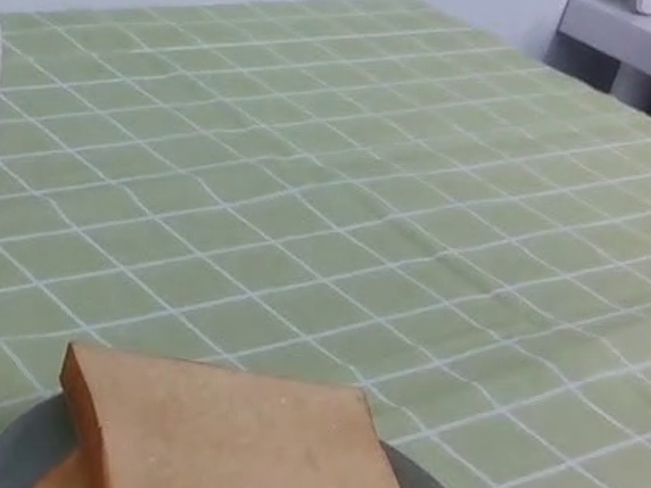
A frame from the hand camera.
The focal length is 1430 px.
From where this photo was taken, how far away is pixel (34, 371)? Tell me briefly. In this image, the depth of pixel (34, 371) is roughly 57.2cm.
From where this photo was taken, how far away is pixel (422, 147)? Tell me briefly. In this image, the depth of pixel (422, 147) is roughly 93.6cm.
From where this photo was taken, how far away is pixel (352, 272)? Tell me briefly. In this image, the depth of pixel (352, 272) is roughly 74.1cm.
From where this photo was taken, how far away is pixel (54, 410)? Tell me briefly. In this image, the depth of pixel (54, 410) is roughly 51.0cm.
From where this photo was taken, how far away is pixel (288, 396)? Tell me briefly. In this image, the depth of pixel (288, 396) is roughly 52.4cm.
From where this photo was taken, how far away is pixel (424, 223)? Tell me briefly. In this image, the depth of pixel (424, 223) is roughly 82.2cm.
